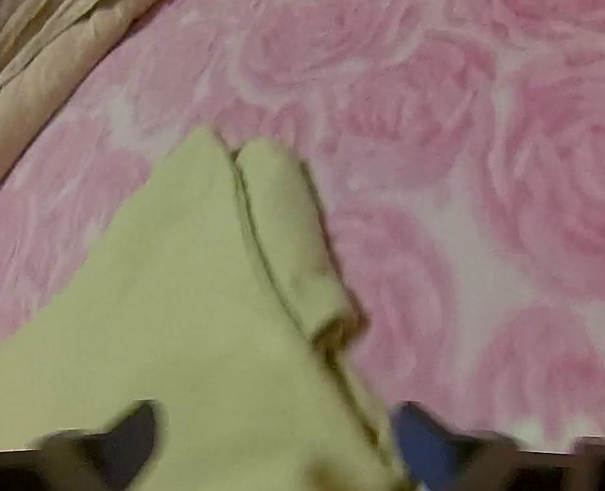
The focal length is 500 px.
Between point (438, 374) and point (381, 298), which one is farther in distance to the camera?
point (381, 298)

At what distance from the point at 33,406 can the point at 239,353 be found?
20.2cm

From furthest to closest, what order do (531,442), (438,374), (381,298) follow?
(381,298) > (438,374) > (531,442)

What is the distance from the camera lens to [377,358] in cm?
23.3

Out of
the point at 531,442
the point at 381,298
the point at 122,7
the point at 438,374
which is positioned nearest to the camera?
the point at 531,442

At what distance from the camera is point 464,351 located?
213 mm

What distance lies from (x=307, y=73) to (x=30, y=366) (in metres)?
0.311

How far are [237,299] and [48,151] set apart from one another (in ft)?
1.316

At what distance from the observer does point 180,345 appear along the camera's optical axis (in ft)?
0.910

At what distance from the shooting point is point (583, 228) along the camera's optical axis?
20.7 centimetres

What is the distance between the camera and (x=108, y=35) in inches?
20.21

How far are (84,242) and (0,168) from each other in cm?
25.3

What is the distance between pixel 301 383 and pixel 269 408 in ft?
0.080

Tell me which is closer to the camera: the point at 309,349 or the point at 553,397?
the point at 553,397

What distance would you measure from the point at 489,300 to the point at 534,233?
0.039 m

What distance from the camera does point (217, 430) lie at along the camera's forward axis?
250 mm

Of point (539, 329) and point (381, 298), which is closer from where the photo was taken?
point (539, 329)

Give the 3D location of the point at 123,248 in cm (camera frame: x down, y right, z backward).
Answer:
(0.1, -12.3, -33.3)

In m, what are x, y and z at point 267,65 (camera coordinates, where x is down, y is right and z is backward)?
(-0.142, -0.026, -0.377)

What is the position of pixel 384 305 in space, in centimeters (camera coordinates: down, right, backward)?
(2.9, 4.0, -24.3)

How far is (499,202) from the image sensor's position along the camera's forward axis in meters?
0.234

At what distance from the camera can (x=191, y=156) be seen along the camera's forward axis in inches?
12.39

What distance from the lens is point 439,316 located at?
8.90 inches
